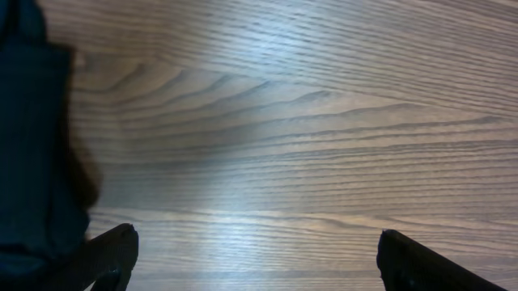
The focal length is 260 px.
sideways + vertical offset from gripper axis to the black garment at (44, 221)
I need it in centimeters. left by 14.8 centimeters, down by 5.3 centimeters
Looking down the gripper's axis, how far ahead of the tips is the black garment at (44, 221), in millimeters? 66 millimeters
